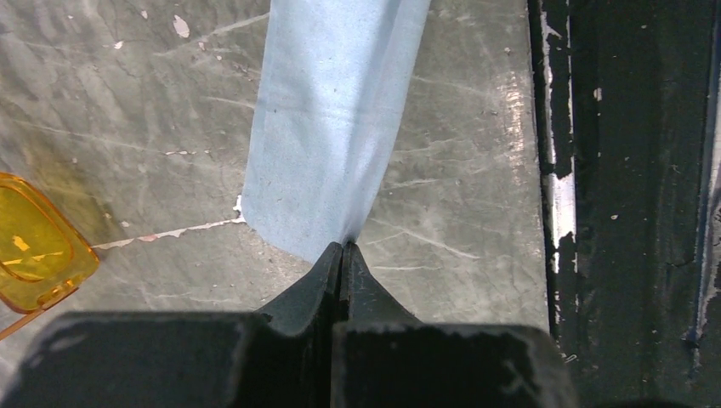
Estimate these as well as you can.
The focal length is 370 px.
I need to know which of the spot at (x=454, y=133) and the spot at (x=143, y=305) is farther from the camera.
The spot at (x=143, y=305).
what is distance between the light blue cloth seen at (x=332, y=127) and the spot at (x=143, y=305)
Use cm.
14.0 cm.
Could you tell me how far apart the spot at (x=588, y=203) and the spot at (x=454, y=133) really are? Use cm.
6.7 cm.
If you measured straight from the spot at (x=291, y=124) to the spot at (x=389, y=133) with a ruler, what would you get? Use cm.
4.1 cm.
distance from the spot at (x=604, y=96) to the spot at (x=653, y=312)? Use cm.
10.6 cm.
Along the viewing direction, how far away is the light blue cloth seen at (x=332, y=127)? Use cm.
15.2 cm.
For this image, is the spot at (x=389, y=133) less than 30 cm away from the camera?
Yes.
